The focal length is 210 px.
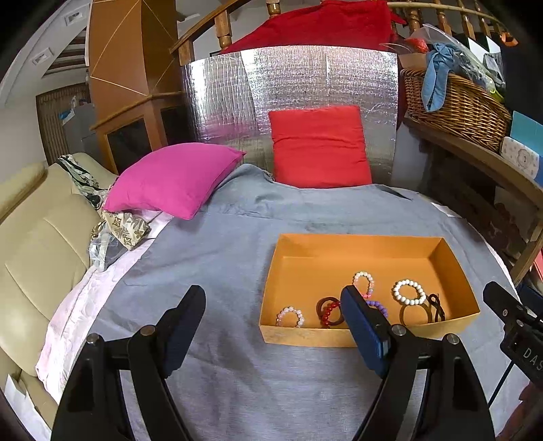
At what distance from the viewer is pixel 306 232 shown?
0.50 metres

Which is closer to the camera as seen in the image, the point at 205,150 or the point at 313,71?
the point at 205,150

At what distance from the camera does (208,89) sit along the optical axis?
0.77 metres

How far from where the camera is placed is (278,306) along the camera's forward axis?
1.124 ft

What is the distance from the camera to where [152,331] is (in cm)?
6.9

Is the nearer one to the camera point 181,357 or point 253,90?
point 181,357

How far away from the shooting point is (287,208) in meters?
0.59

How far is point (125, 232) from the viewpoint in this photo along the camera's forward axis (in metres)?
0.55

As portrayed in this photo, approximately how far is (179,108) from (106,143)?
0.41 m

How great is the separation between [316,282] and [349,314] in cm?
28.2

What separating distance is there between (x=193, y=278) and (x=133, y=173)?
1.242 ft

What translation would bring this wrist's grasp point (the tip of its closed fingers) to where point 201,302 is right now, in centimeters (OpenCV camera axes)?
(-3.9, 0.4, -2.3)

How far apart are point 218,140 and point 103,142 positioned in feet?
2.06

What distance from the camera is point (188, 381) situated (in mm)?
238

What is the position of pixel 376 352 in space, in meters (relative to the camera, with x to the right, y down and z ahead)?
(0.042, 0.048, 0.065)

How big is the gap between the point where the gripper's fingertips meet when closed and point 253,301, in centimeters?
24.9

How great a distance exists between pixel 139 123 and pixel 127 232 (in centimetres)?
50.9

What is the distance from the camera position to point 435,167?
2.628 feet

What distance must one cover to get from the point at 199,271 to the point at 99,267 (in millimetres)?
379

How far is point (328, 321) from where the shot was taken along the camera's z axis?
297 mm

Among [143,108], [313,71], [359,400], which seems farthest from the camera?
[313,71]

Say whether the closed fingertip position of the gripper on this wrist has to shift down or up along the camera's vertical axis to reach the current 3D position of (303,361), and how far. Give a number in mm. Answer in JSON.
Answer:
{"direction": "down", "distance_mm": 153}

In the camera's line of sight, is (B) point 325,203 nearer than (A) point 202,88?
Yes

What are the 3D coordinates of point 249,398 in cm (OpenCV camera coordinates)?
(-3.0, 23.0, 22.0)

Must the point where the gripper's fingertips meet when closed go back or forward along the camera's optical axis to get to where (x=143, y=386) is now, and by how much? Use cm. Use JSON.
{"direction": "back", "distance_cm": 8.8}

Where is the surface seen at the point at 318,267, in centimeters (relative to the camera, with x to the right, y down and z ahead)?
(9.5, 6.9, 40.2)

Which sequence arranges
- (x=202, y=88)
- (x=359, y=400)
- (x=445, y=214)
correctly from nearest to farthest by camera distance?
(x=359, y=400), (x=445, y=214), (x=202, y=88)
